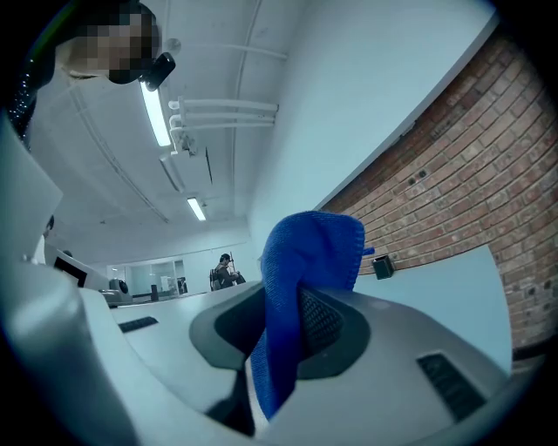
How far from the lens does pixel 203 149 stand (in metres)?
1.815

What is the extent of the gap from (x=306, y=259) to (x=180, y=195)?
13.280 ft

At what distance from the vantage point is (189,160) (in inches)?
68.48

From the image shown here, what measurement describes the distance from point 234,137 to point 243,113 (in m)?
0.638

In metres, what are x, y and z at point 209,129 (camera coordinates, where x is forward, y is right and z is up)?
(1.825, -1.201, 1.506)

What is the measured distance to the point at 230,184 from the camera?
318.5 centimetres

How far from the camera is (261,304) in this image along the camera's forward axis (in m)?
0.087

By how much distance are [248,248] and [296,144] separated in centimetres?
404.9

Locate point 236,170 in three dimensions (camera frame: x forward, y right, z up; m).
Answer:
(2.712, -0.961, 1.049)

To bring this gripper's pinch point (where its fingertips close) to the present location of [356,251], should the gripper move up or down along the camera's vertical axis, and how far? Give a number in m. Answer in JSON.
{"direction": "up", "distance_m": 0.027}

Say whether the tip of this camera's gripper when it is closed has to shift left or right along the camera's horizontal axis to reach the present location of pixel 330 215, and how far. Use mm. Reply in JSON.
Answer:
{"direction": "right", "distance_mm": 45}

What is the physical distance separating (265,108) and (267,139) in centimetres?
55.4

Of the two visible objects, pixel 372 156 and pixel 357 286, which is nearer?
pixel 372 156

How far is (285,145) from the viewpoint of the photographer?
1456 millimetres

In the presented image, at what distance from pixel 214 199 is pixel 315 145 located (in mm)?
3267

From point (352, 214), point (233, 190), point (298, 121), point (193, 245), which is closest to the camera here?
point (352, 214)

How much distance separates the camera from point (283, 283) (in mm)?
88

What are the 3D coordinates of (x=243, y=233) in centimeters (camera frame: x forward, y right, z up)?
(472.5, -136.0, -57.8)

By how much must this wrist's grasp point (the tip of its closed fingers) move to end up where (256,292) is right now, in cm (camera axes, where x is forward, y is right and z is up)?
(-2.3, -1.0, 0.1)

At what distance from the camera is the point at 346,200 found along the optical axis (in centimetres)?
99.1

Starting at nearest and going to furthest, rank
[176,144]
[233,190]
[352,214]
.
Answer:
[352,214] → [176,144] → [233,190]

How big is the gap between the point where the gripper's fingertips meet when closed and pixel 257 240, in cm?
366.9

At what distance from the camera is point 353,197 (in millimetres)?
926

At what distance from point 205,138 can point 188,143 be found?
48.1 centimetres

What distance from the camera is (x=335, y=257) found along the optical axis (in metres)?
0.097

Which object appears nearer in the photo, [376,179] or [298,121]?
[376,179]
